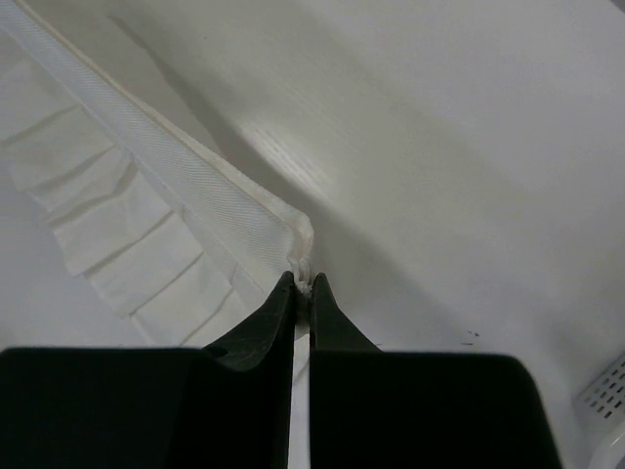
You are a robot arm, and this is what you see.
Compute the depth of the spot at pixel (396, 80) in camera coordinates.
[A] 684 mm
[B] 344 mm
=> B
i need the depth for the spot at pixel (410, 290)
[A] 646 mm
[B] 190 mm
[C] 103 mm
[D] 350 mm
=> D
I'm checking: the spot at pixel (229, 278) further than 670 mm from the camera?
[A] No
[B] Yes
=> A
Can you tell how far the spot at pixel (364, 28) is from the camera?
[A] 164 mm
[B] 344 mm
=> B
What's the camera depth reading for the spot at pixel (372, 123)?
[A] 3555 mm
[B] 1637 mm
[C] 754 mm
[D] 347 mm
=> D
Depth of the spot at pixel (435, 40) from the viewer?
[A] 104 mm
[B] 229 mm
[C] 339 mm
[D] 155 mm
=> C
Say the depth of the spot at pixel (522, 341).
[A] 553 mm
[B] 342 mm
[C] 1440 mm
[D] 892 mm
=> B
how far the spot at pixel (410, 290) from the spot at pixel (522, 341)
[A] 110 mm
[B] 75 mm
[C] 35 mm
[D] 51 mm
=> A
